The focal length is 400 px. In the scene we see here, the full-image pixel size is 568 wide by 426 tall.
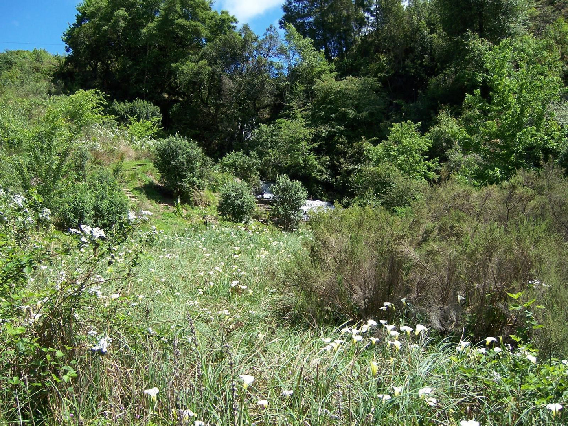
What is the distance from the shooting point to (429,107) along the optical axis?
62.6 ft

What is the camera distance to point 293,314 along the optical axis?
12.3 ft

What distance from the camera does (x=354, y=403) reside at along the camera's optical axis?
7.20 ft

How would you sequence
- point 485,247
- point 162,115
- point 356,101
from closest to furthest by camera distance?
point 485,247 → point 356,101 → point 162,115

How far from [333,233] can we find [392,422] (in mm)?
2271

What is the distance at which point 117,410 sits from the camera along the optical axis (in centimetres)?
223

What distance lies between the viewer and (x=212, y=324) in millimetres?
3139

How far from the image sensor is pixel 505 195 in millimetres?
5305

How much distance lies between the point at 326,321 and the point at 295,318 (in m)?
0.30

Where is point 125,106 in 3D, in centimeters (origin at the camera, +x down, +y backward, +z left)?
(-534, -2023, 798)

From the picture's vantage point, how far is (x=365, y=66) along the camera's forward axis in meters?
22.5

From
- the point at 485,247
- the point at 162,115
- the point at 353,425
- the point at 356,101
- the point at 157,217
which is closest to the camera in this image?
the point at 353,425

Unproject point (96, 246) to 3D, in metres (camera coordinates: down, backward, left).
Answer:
(0.26, -3.08, 1.44)

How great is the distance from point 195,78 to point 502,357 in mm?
21584

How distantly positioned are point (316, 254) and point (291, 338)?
1.13 meters

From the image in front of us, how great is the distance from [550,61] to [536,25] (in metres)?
10.9

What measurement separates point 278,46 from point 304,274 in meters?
20.4

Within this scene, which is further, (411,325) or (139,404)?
(411,325)

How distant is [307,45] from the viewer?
22.3m

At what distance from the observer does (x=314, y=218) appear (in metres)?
4.72

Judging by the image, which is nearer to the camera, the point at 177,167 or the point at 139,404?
the point at 139,404

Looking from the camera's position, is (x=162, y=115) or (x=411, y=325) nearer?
(x=411, y=325)

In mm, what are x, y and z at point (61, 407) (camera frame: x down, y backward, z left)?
(1105, -2285, 1264)
